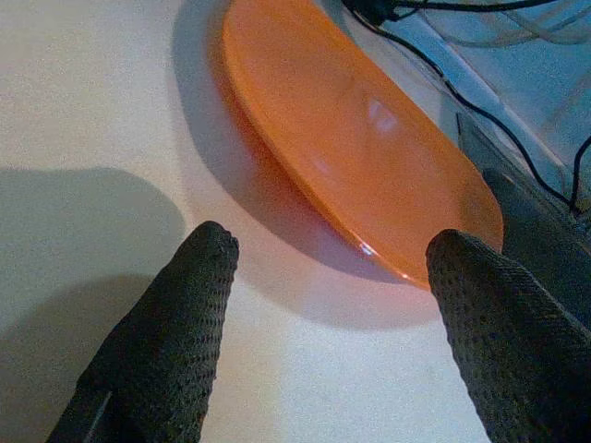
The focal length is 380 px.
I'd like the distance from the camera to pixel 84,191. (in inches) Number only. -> 4.4
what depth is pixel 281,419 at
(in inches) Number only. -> 4.3
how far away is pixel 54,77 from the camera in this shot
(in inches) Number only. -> 4.9
